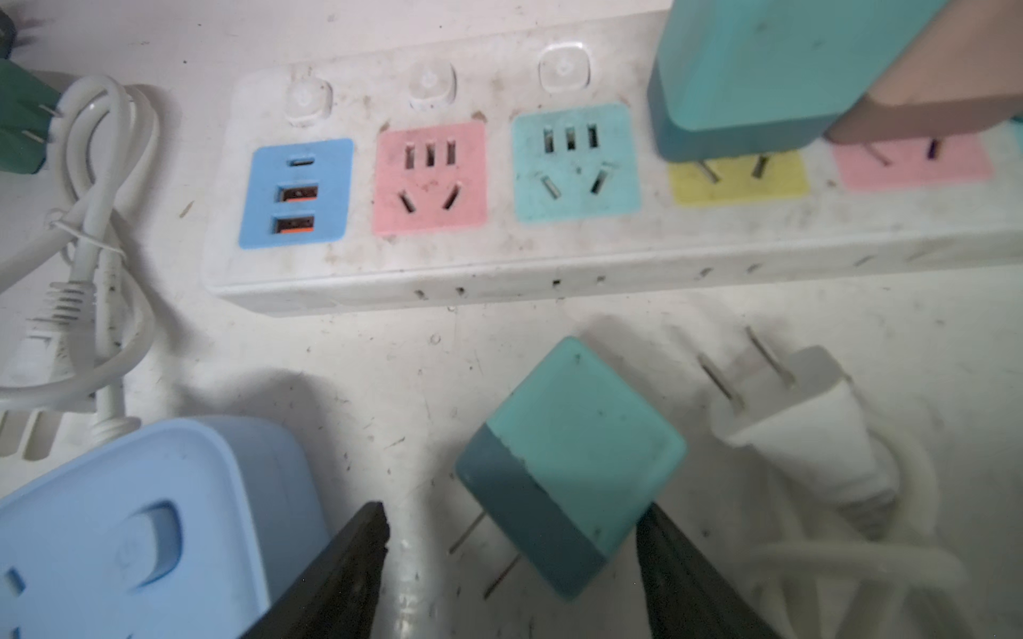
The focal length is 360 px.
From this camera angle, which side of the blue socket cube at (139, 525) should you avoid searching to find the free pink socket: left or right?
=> Left.
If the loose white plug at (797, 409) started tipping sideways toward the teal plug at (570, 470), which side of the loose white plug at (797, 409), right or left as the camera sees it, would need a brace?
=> Left.
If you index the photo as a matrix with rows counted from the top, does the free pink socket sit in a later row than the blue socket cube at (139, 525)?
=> No.
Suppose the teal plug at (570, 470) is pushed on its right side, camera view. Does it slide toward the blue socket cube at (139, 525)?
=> Yes.
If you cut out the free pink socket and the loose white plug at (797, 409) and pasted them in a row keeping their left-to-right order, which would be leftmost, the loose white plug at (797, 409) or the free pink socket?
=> The free pink socket.
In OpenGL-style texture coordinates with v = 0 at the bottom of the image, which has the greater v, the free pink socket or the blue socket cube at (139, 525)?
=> The free pink socket.
